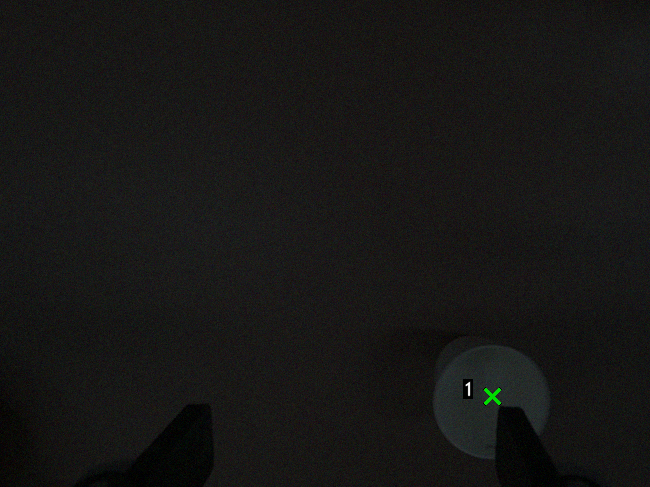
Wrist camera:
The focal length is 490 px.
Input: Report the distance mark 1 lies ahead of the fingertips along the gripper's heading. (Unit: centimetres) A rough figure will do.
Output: 23 centimeters
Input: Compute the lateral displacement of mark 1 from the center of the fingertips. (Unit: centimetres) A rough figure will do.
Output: 10 centimeters right
